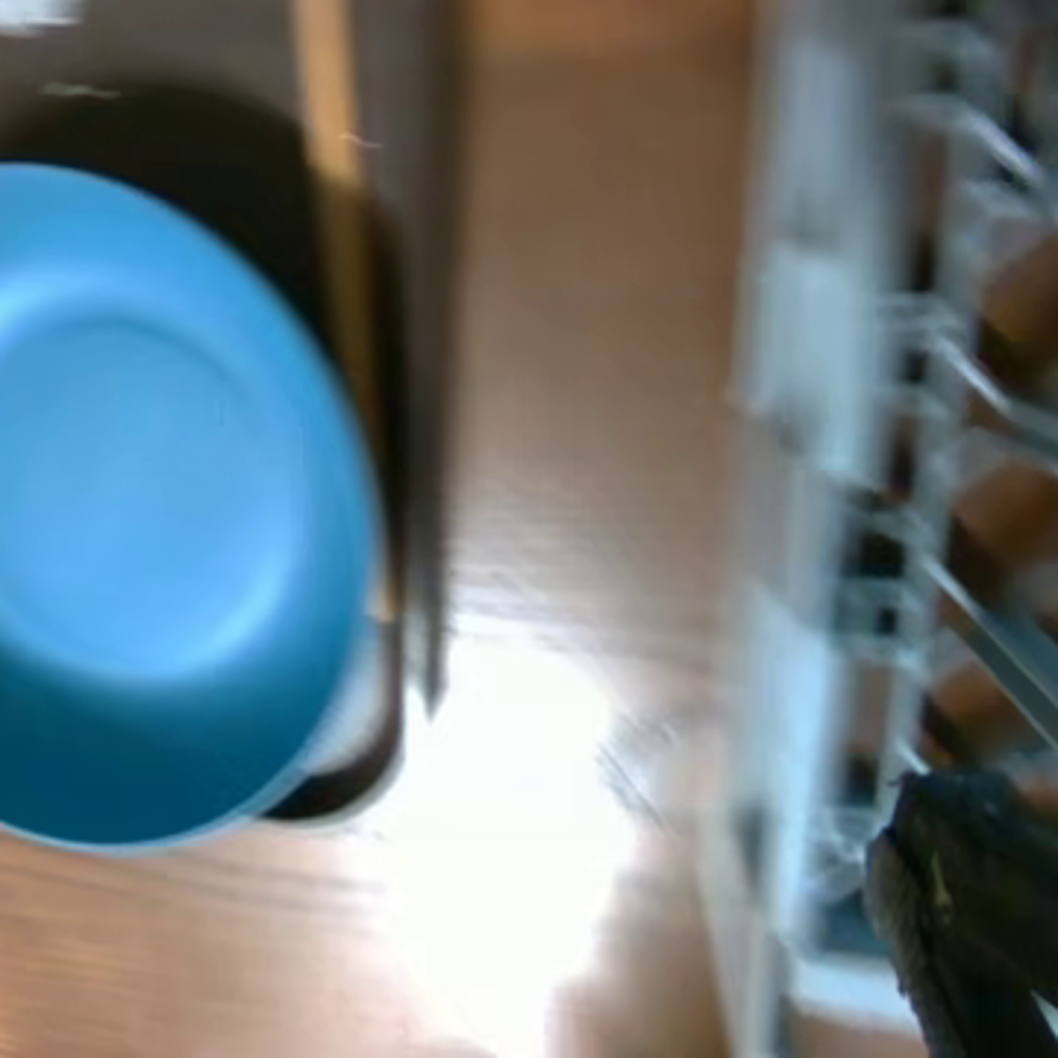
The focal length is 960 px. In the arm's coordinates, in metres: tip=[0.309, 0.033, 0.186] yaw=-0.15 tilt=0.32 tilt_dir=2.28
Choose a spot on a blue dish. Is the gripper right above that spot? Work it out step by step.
Blue dish: at (66, 495)
Where the gripper would land: (561, 502)
Offset right in the image ≈ -0.163 m
Offset up in the image ≈ -0.006 m
Image right, in the arm's axes = (cos(yaw), sin(yaw)) = (cos(-0.15), sin(-0.15)) = (0.989, -0.149)
Image up, in the arm's axes = (-sin(yaw), cos(yaw)) = (0.149, 0.989)
Move = offset right * image right + offset up * image up = -0.163 * (0.989, -0.149) + (-0.006) * (0.149, 0.989) = (-0.162, 0.018) m
Goal = tip + move = (0.309, 0.033) + (-0.162, 0.018) = (0.147, 0.051) m
Distance to move = sqrt((-0.162)^2 + 0.018^2) = 0.163 m
Lined up (within 0.02 m)? 0.163 >= 0.02, so no
